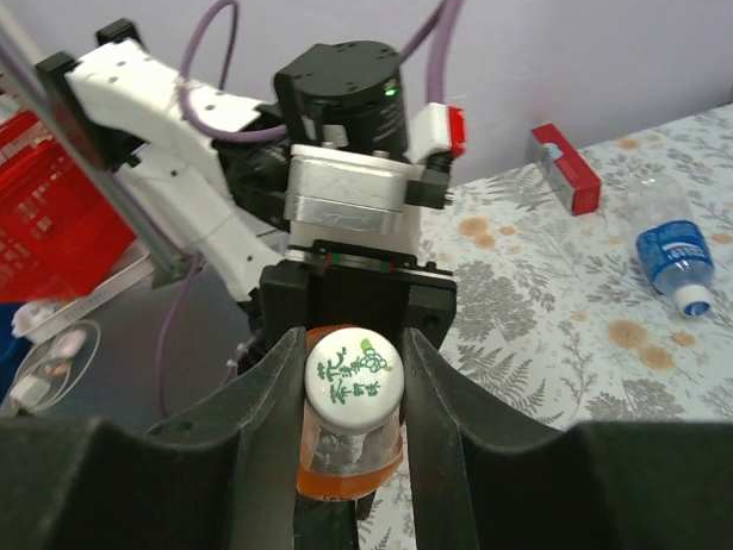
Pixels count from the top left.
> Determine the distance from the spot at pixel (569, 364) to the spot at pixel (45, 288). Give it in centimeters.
About 86.7 centimeters
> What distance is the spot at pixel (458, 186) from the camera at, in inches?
About 32.4 inches
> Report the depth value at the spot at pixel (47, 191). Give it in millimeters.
About 759 millimeters
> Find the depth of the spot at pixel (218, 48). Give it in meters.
About 0.664 meters
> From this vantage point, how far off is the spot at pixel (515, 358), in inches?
About 21.7 inches
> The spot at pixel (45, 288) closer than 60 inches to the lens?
Yes
